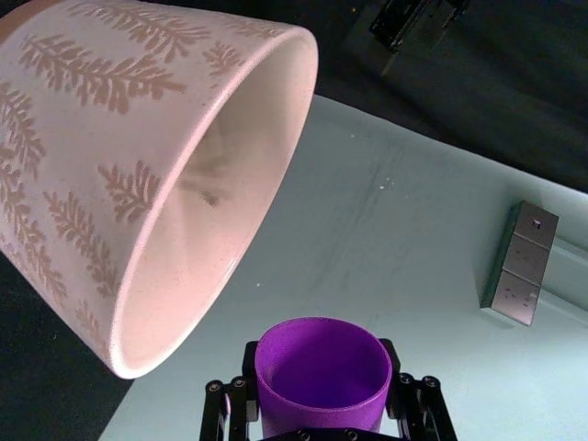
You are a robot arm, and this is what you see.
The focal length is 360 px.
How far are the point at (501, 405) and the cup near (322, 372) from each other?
Roughly 72.1 cm.
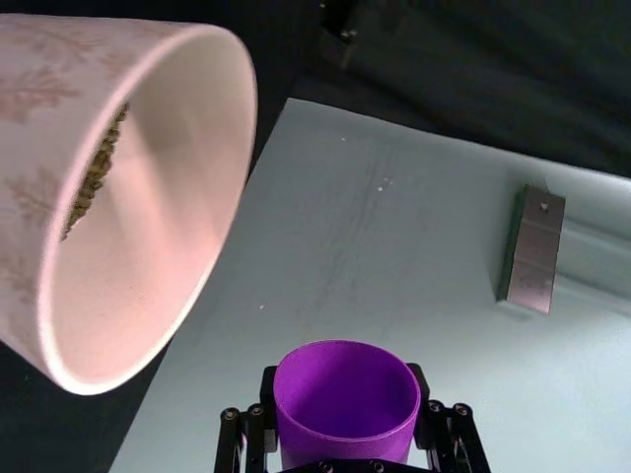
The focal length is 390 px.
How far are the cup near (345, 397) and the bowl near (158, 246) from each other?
Roughly 11.7 cm.
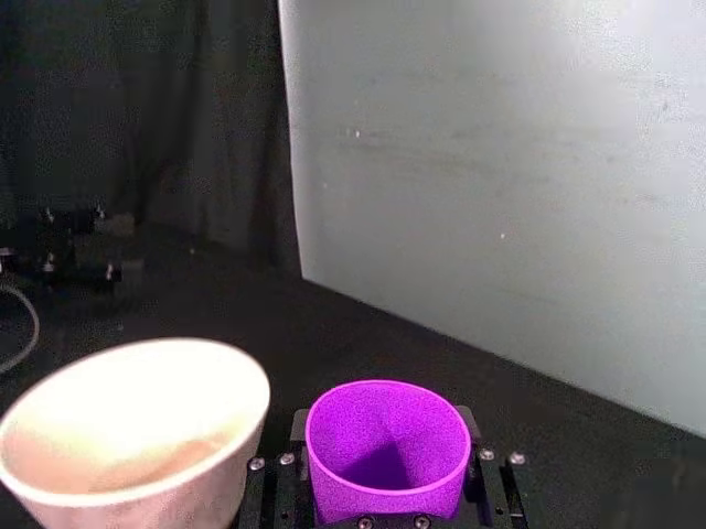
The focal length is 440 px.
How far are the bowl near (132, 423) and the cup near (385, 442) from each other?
Roughly 20.7 cm.
